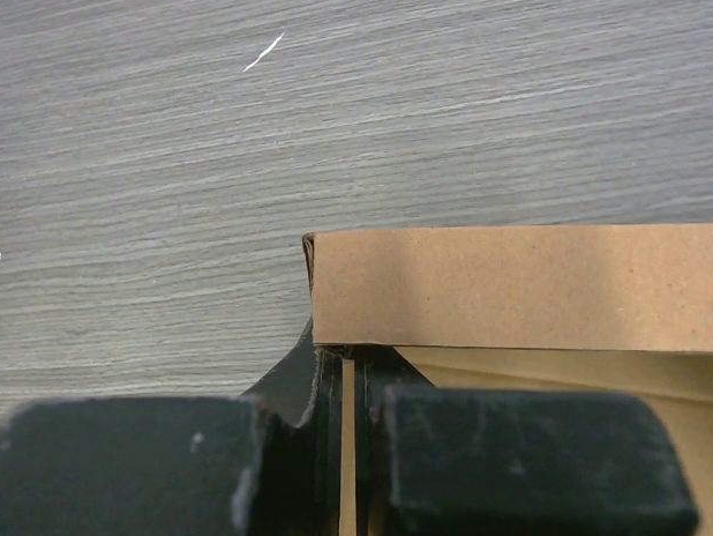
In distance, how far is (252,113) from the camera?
0.669ft

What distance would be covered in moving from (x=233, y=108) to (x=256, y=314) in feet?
0.315

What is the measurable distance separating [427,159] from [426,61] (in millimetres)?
46

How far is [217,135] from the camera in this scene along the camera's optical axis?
0.205 metres

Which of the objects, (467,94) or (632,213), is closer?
(632,213)

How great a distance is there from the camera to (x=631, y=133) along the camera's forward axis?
0.557 ft

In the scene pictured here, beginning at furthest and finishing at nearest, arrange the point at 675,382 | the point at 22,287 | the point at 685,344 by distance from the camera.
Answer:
the point at 22,287 → the point at 675,382 → the point at 685,344

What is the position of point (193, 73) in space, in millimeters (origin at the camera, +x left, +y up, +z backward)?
(78, 93, -215)

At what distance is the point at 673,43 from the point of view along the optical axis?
0.572ft

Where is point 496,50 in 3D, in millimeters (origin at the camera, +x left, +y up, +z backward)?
(-59, 91, -188)

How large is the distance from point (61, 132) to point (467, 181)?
0.648 feet

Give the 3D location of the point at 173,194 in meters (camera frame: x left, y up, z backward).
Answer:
(0.082, 0.033, -0.202)

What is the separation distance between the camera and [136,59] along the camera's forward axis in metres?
0.224

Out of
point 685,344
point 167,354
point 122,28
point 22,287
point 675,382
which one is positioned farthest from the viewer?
point 122,28

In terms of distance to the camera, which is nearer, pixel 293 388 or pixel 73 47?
pixel 293 388

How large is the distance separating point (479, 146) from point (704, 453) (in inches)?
5.15

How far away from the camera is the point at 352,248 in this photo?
0.304 ft

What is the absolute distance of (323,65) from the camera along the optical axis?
0.202m

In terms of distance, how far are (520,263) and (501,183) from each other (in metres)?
0.096

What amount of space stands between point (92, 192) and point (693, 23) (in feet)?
0.867

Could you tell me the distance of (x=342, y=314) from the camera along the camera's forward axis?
0.296ft

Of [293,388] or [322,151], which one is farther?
[322,151]

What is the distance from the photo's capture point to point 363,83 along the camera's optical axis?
0.644 feet
